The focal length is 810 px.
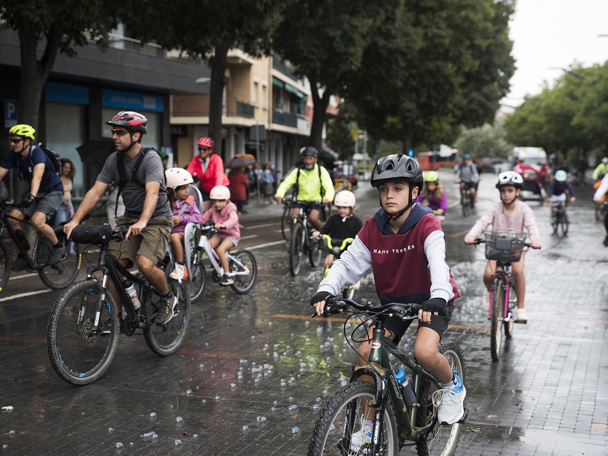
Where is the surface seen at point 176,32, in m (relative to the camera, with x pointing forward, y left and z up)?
(19.63, 3.09, 4.75)

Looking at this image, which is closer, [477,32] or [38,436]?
[38,436]

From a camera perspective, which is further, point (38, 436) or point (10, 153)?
point (10, 153)

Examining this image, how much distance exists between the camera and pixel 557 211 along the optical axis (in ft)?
67.5

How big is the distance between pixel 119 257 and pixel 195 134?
3528cm

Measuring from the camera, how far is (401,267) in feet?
13.6

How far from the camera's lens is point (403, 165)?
159 inches

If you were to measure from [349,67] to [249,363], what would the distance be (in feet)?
70.2

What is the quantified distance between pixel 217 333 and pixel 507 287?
286 centimetres

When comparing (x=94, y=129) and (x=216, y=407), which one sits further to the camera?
(x=94, y=129)

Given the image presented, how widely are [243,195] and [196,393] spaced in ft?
56.4

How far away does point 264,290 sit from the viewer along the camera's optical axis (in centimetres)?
1097

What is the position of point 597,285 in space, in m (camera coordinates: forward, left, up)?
(11.83, -4.31, -0.84)

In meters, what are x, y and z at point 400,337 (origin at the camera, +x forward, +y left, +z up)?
(4.23, -0.51, -0.58)

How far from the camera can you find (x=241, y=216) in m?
25.4

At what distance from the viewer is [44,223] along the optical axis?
9.90 m

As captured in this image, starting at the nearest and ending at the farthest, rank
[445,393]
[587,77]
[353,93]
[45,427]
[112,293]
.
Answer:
[445,393] < [45,427] < [112,293] < [353,93] < [587,77]

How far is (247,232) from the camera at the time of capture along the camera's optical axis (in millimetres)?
19695

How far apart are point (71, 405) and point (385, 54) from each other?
26.7 m

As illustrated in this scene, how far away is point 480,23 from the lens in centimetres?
3624

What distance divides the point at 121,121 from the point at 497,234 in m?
3.64

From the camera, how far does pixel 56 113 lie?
24806 mm

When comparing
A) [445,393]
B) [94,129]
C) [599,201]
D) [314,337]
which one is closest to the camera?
[445,393]
